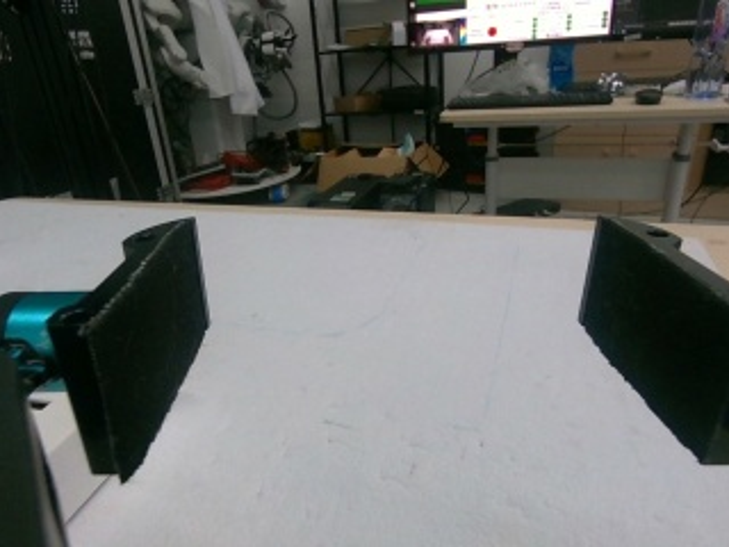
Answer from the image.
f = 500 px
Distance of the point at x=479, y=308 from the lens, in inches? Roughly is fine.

12

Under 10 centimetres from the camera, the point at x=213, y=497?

no

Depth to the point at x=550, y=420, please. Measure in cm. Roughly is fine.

21

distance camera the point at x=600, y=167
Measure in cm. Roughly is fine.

173

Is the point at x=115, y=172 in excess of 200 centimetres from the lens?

no

